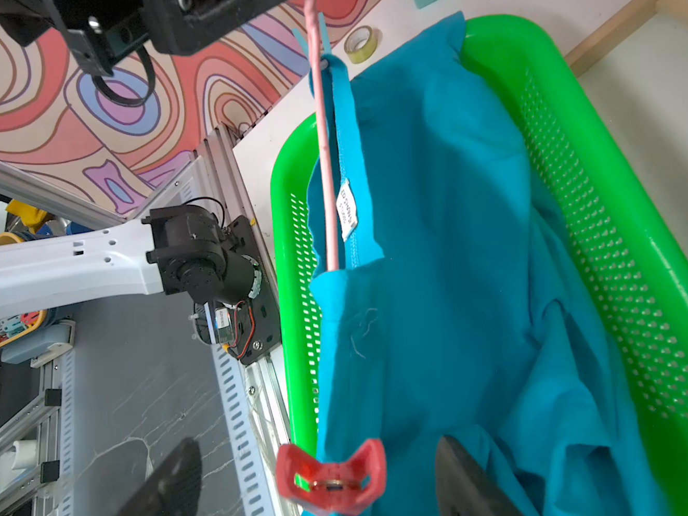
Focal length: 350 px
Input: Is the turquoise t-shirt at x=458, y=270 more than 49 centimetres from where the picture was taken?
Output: No.
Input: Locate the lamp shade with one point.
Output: I can't tell, because I don't see any lamp shade.
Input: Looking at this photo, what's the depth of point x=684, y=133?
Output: About 30.2 centimetres.
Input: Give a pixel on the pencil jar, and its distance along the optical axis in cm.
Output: There isn't a pencil jar in this view.
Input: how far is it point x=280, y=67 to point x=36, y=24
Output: About 44.9 centimetres.
